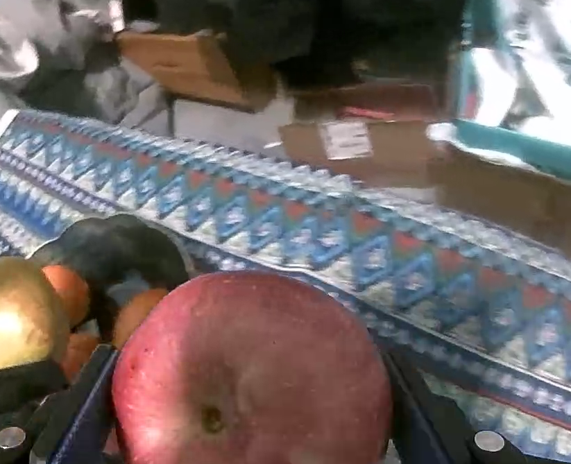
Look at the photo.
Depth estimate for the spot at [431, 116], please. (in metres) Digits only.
0.64

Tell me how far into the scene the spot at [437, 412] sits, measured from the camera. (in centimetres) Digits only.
8

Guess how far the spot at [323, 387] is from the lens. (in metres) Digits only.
0.08

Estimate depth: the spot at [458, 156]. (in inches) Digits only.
17

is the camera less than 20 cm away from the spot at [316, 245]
No

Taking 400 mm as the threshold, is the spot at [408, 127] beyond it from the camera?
Yes

